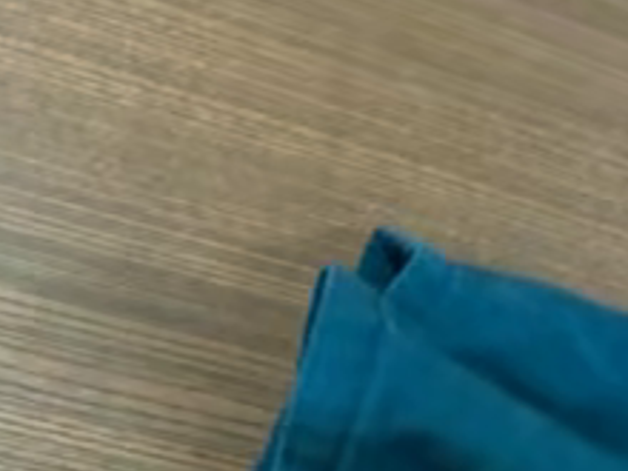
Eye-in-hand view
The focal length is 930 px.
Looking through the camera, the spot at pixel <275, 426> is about 20 cm away.
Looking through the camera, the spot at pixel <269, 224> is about 23 cm away.
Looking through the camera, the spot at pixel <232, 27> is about 26 cm away.
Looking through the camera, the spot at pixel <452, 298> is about 22 cm away.
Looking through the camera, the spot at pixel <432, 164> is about 26 cm away.
